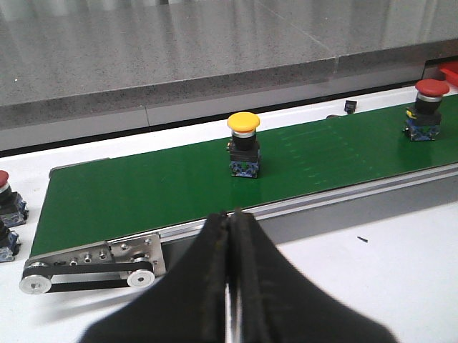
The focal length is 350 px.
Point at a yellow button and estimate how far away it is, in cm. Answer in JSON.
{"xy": [242, 121], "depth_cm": 39.6}
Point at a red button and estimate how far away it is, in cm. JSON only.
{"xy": [430, 87], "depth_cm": 44.0}
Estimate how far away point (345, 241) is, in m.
0.432
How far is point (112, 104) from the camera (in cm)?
61.9
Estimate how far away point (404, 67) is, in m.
0.732
